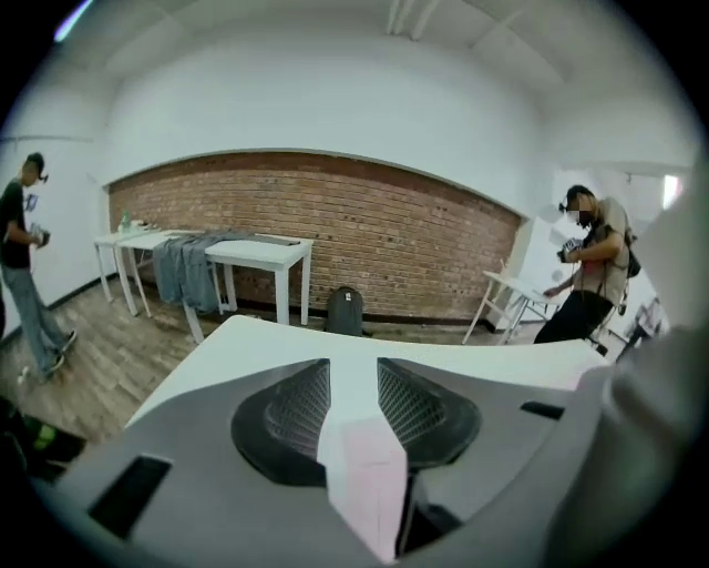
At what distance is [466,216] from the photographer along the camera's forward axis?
1319 mm

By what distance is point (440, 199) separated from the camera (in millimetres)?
1259

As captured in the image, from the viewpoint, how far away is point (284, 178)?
1128 mm

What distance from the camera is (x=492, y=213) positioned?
1.31 metres

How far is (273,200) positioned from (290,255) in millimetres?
699

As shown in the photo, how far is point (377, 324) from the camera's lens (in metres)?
1.63

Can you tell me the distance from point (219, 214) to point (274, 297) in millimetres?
905

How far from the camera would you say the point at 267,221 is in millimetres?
1237

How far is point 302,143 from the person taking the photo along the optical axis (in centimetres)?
95.5

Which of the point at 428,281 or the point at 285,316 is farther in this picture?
the point at 428,281

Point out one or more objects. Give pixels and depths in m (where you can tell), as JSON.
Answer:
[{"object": "dark backpack", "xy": [346, 312], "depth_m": 1.350}, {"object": "pink garment", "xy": [366, 489]}]

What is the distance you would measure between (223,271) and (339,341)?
1.51 m

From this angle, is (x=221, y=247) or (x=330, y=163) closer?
(x=221, y=247)

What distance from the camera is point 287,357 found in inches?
9.46

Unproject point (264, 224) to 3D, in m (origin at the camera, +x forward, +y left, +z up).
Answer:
(1.244, 0.737, 0.454)

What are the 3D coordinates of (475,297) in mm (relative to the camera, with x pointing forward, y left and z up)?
(1643, -1402, -212)

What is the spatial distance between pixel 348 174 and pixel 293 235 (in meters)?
0.66

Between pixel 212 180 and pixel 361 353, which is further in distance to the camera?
pixel 212 180
